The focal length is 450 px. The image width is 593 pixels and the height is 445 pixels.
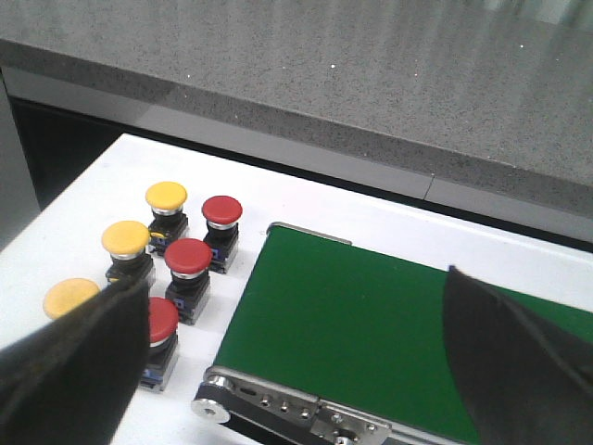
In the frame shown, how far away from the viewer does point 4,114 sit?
25.99 inches

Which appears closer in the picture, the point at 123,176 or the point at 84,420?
the point at 84,420

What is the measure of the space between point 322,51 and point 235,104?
20.0 centimetres

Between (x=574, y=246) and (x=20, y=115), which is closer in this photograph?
(x=574, y=246)

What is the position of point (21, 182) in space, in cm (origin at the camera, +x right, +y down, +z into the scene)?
(-44.7, -3.2, 74.4)

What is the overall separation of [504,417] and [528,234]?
56.4 centimetres

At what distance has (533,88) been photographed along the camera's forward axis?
68.3cm

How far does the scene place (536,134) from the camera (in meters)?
0.578

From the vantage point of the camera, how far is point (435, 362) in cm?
34.2

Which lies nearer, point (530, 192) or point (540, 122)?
point (530, 192)

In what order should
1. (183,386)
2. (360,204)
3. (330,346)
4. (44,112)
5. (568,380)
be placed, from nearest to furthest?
1. (568,380)
2. (330,346)
3. (183,386)
4. (360,204)
5. (44,112)

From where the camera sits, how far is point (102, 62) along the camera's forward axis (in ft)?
1.854

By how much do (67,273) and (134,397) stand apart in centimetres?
14.7

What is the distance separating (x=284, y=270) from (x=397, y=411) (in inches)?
5.46

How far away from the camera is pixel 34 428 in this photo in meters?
0.064

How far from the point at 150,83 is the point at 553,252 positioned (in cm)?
53.8

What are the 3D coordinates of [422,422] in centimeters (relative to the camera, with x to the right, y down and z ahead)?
(8.4, 14.7, 30.7)

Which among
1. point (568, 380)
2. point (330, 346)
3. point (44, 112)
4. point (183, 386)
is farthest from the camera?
point (44, 112)

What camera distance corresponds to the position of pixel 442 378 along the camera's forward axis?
33.3cm

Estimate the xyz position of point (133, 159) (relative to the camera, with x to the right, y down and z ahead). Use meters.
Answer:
(-0.208, -0.053, 0.579)

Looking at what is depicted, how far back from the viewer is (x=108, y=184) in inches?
21.24

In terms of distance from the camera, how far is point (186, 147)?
62.5cm

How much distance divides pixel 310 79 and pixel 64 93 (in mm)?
330
